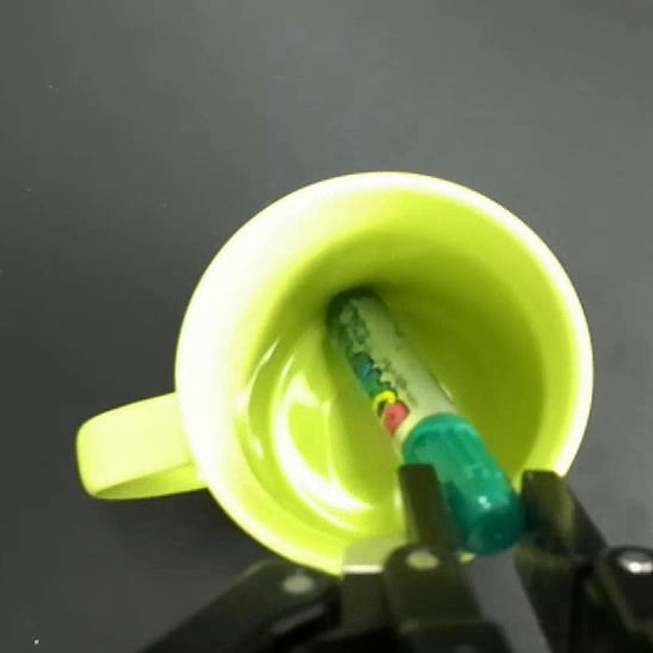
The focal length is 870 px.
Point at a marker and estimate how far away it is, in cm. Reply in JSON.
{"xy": [431, 432], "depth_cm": 18.2}
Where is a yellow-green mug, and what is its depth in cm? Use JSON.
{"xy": [352, 240], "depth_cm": 20.4}
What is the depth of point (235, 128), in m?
0.288
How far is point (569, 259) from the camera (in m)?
0.274
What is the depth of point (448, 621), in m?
0.107
